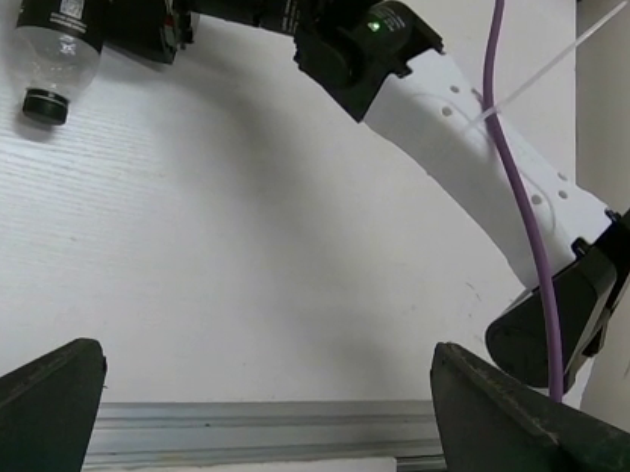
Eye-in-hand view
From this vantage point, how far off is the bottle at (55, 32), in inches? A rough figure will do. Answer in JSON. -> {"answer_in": 17}
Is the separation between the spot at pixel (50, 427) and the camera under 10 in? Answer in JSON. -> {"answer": true}
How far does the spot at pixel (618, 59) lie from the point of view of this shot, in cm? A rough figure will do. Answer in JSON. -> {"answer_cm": 96}
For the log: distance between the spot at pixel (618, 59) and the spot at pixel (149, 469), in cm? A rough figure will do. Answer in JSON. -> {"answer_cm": 91}
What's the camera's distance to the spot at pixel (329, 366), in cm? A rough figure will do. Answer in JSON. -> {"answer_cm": 61}
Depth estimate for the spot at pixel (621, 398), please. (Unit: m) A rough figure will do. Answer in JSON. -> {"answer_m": 0.85}
